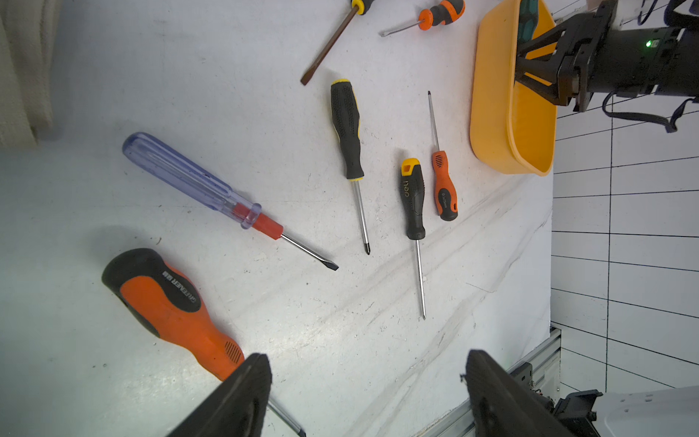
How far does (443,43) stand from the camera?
1.087ft

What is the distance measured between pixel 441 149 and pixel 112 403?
373mm

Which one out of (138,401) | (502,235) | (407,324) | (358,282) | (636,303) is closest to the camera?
(138,401)

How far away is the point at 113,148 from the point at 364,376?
0.899ft

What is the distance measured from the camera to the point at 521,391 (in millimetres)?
70

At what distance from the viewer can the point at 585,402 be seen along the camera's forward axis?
0.35 metres

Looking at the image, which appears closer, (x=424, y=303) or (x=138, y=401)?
(x=138, y=401)

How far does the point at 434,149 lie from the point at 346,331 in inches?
9.28

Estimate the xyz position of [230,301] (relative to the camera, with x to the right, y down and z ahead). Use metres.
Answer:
(-0.089, 0.059, 0.192)

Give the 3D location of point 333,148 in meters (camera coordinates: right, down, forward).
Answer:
(-0.014, -0.063, 0.239)

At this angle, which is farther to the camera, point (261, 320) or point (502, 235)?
point (502, 235)

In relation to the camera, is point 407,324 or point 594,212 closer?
point 407,324

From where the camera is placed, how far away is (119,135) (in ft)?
0.51

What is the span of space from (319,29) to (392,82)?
0.09 metres

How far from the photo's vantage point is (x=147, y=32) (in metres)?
0.16

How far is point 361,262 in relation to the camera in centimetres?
26.1

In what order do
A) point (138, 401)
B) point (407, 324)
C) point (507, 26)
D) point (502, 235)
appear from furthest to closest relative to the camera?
point (502, 235)
point (507, 26)
point (407, 324)
point (138, 401)

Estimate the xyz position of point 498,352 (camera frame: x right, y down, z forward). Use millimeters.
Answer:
(269, 226, 439)

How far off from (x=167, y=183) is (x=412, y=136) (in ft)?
0.81

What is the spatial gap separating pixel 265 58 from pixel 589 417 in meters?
0.56

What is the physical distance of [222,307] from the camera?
0.19 m

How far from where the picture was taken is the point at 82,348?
5.85 inches

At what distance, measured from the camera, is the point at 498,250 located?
43.0 centimetres
